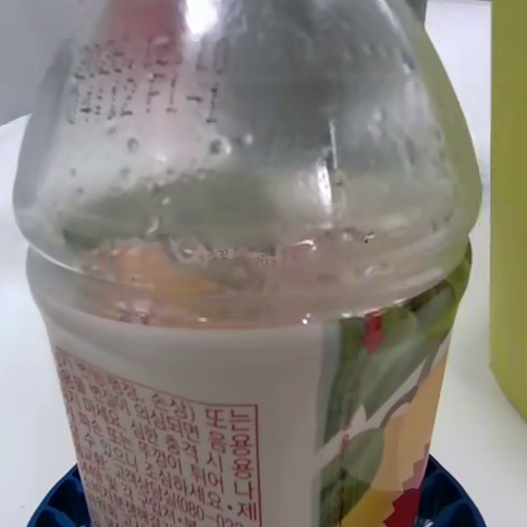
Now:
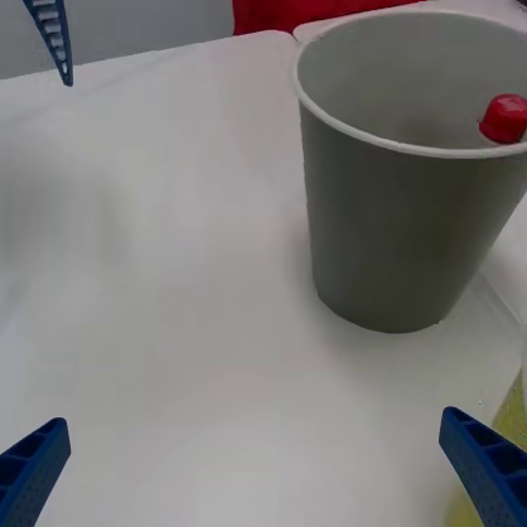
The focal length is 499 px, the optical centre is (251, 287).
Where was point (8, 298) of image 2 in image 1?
out of view
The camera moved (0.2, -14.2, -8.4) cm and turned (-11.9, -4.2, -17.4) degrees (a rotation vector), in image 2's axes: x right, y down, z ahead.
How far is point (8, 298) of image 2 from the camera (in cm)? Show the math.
Same point in image 1: out of view, so can't triangulate
Depth by eye ≈ 51.4 cm
